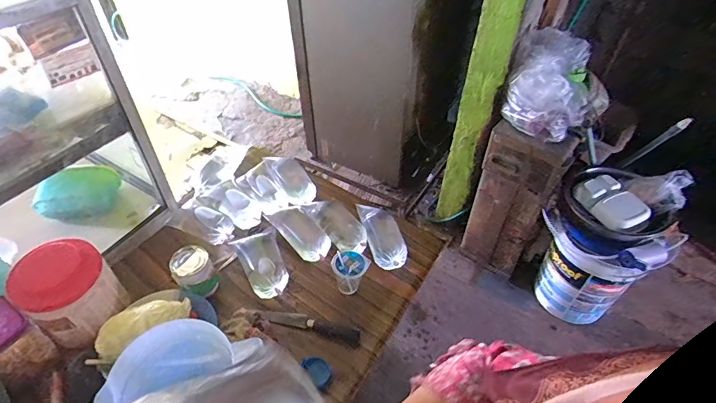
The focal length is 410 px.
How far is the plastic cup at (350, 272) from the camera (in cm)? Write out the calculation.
Opposite edges: (351, 250), (351, 295)
Physical size ≈ 9.8 cm
Size in the image = 295 - 250 = 45 px
Depth = focal length · physical size / size in the image = 410 · 9.8 / 45 = 89.3 cm
